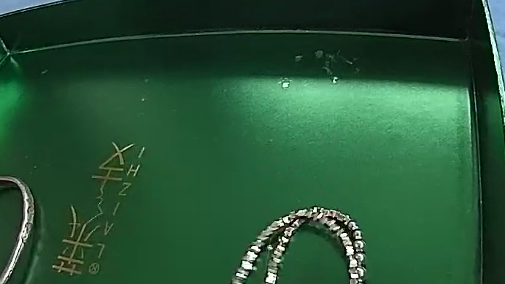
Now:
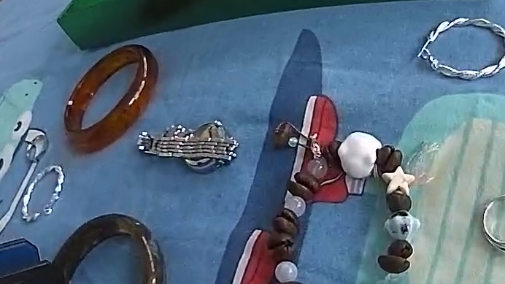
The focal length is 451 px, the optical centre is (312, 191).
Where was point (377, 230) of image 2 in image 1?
out of view
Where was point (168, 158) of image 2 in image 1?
out of view
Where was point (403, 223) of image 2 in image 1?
out of view
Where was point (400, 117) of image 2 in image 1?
out of view
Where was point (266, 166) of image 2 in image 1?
out of view
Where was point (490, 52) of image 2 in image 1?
out of view
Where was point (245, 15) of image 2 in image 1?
out of view
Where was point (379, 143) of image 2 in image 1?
out of view
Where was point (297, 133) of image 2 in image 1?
out of view
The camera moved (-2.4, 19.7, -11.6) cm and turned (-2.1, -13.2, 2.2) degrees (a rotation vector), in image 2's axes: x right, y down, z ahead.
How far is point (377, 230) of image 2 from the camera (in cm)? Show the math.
In image 1: out of view, so can't triangulate
Depth by eye ~ 15.4 cm
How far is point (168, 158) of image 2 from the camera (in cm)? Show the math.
In image 1: out of view, so can't triangulate
Depth by eye ~ 20.9 cm
